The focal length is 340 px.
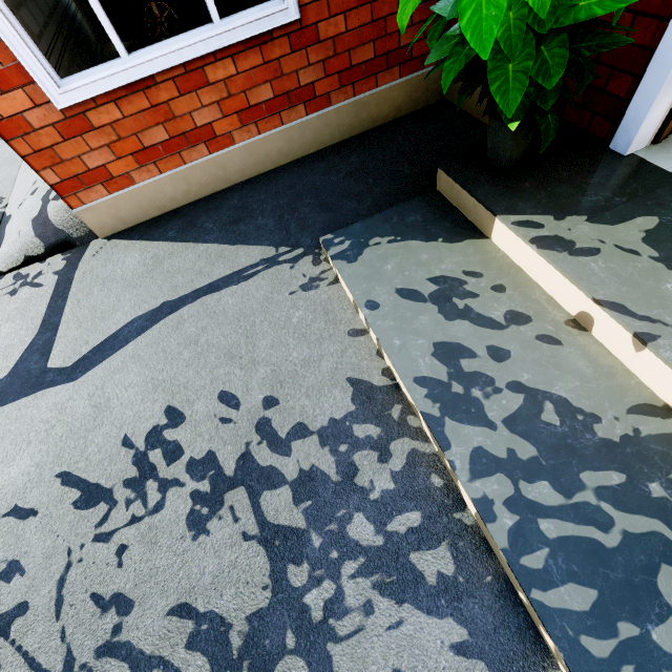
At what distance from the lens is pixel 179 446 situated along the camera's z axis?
79.7 inches

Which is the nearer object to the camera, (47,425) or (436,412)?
(436,412)

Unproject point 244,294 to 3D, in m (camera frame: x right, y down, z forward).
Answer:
(-0.71, -0.32, 2.61)

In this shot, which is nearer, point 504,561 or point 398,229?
point 504,561

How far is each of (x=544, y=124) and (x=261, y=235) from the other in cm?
214

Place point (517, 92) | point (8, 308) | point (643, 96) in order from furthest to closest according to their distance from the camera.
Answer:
point (8, 308), point (643, 96), point (517, 92)

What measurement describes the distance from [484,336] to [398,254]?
0.83 meters

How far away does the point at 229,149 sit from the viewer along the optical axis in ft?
10.6

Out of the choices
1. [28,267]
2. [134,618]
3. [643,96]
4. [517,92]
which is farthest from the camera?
[28,267]

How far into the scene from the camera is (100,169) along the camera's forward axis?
2967 mm

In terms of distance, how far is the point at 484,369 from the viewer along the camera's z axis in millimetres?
1776

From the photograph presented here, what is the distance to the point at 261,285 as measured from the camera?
8.63ft

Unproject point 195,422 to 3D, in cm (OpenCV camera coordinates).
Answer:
(-87, 54, 209)

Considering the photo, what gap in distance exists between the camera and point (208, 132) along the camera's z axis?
306 centimetres

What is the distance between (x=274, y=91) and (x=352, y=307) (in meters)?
2.19

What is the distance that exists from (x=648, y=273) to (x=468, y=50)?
138 cm

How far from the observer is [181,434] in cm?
207

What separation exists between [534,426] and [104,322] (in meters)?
3.09

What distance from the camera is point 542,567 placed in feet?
4.28

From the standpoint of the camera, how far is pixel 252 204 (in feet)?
10.6

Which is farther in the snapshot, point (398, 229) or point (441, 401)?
point (398, 229)

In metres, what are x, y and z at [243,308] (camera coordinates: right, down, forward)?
(-0.70, -0.21, 2.54)

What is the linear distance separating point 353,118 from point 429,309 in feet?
8.26
